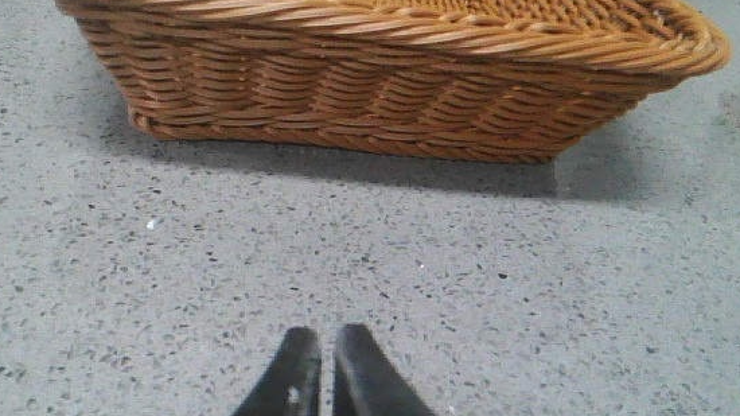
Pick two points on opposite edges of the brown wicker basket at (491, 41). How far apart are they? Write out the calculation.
Physical size ≈ 21.2 cm
Opposite edges: (89, 41), (725, 41)
Size in the image = 725 - 89 = 636 px
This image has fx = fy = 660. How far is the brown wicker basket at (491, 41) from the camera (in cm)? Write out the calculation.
Distance from the camera = focal length · physical size / size in the image = 660 · 21.2 / 636 = 22.0 cm
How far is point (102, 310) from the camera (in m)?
0.176
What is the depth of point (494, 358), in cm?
18.4
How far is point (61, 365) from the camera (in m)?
0.161
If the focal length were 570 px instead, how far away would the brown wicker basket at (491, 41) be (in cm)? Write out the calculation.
Distance from the camera = focal length · physical size / size in the image = 570 · 21.2 / 636 = 19.0 cm
